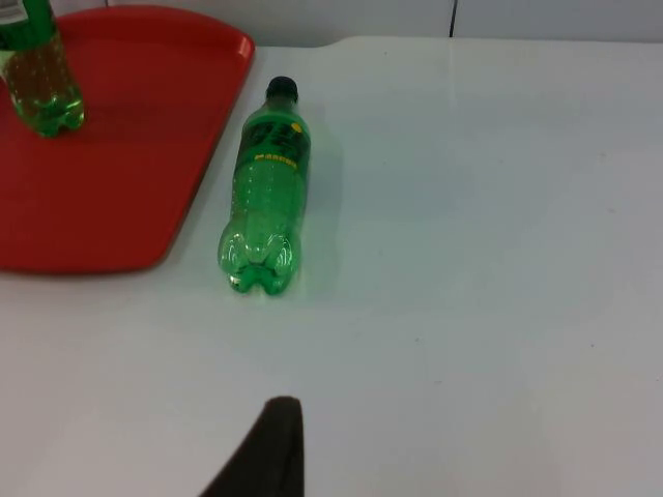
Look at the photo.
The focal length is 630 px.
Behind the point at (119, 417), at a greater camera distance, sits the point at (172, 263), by 88 mm.
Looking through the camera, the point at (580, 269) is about 503 mm away.
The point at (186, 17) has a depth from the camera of 703 mm.
